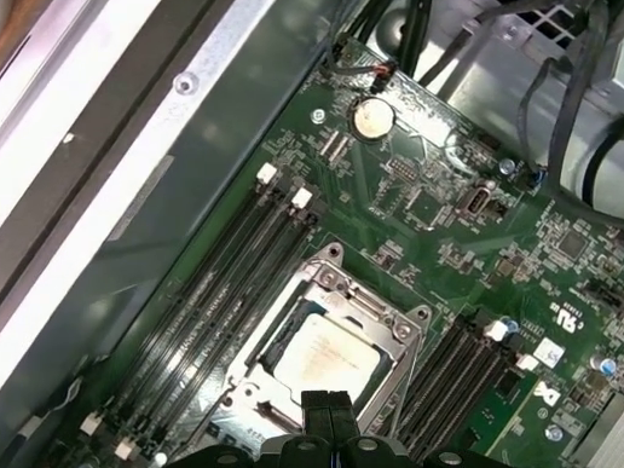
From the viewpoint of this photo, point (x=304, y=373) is 9.4 inches away.
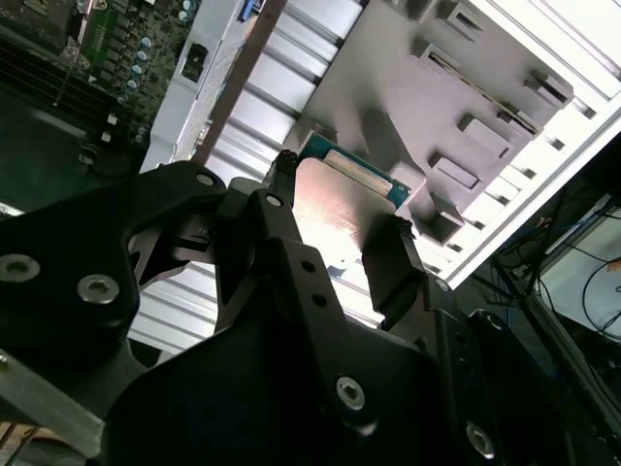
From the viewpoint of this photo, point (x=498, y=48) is 13.9 inches away.
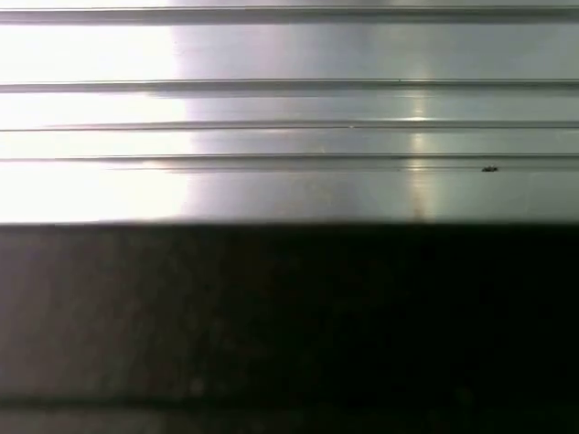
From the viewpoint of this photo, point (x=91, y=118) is 7.6 inches away.
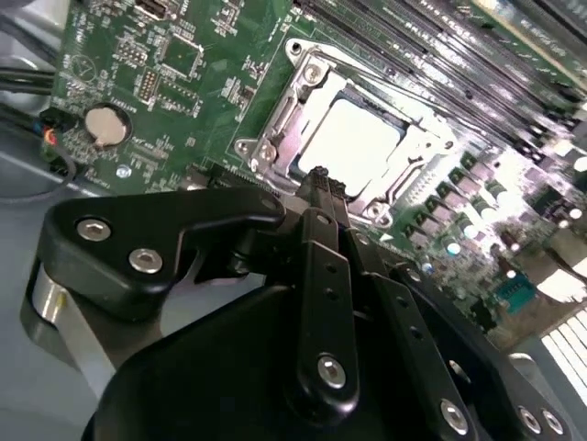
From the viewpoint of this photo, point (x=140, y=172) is 8.0 inches away.
